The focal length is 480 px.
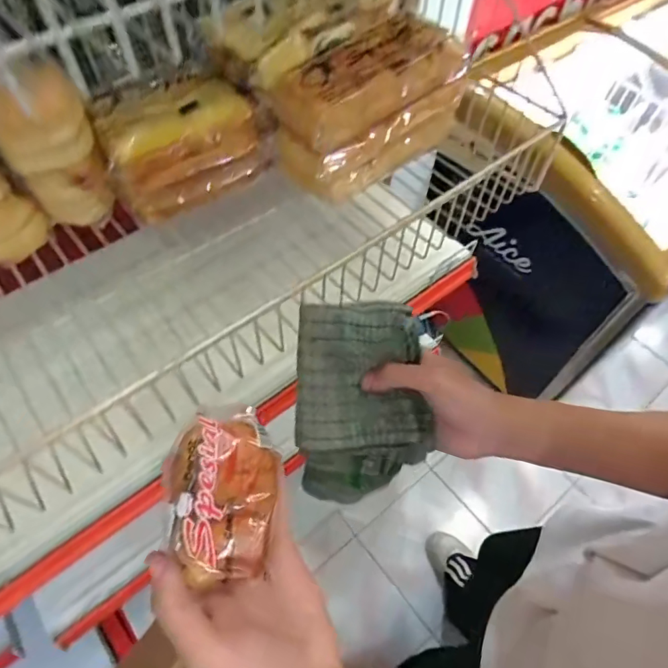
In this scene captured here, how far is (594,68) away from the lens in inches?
48.15

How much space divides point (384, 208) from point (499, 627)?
0.496m

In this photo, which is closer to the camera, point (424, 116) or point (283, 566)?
point (283, 566)

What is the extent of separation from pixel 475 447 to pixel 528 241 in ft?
2.737

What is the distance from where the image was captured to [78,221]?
572 millimetres

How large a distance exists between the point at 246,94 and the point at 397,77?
0.179m

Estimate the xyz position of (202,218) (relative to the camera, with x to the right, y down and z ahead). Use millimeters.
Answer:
(-177, -155, 640)

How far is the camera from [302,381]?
37.8cm

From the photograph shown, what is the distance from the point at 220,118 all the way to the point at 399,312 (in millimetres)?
347

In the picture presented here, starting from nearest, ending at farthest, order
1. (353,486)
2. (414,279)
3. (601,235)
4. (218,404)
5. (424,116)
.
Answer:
(353,486)
(424,116)
(218,404)
(414,279)
(601,235)

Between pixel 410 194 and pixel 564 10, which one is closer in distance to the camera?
pixel 410 194

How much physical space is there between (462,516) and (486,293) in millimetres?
601

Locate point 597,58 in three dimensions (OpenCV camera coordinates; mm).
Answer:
(663, -692, 1199)

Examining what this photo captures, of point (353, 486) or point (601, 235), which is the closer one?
point (353, 486)

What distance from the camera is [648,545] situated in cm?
33.7

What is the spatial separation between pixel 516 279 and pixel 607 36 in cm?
62.0

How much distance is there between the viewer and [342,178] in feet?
1.878

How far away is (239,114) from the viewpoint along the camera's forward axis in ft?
1.846

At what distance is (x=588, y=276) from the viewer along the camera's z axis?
1.108m

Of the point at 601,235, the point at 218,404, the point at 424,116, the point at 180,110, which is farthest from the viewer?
the point at 601,235

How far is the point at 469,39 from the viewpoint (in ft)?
3.308

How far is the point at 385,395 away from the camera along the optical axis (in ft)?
1.260

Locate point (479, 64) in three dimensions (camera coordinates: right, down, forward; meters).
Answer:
(0.316, -0.585, 1.033)
